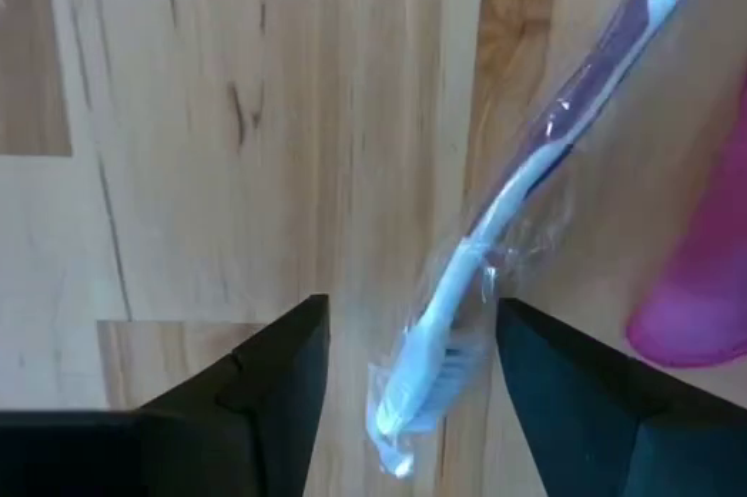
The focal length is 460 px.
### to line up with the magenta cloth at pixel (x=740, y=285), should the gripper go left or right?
right

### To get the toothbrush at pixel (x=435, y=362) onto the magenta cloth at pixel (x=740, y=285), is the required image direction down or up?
up

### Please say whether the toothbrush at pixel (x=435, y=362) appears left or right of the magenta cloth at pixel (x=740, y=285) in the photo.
left

